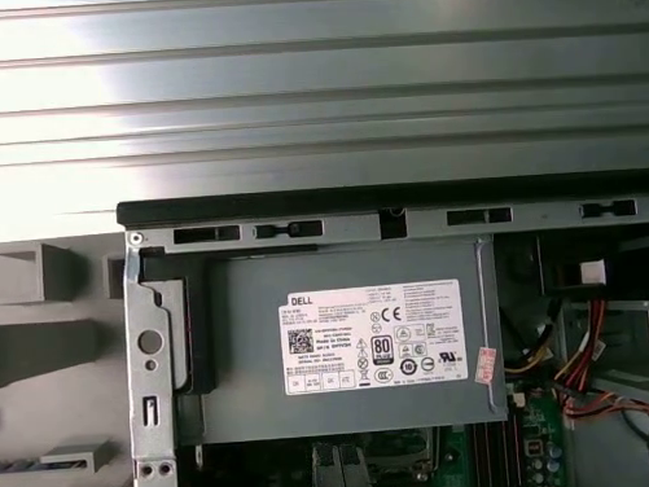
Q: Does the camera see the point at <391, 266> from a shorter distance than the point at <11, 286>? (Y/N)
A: Y
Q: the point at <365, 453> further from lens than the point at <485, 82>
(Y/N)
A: N
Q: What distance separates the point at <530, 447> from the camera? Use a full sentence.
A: From the viewpoint of this photo, the point at <530, 447> is 344mm away.
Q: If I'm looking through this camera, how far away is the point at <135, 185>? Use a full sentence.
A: In this image, the depth of the point at <135, 185> is roughly 379mm.
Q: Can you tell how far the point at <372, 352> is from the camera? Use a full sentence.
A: The distance from the camera to the point at <372, 352> is 215mm.
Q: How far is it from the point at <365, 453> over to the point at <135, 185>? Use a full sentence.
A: Measured in 3D, the distance from the point at <365, 453> to the point at <135, 185> is 253mm.
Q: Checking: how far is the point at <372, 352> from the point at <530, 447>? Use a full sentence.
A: As the crow flies, the point at <372, 352> to the point at <530, 447> is 199mm.
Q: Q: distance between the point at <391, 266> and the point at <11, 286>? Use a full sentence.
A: The actual distance between the point at <391, 266> and the point at <11, 286> is close to 291mm.
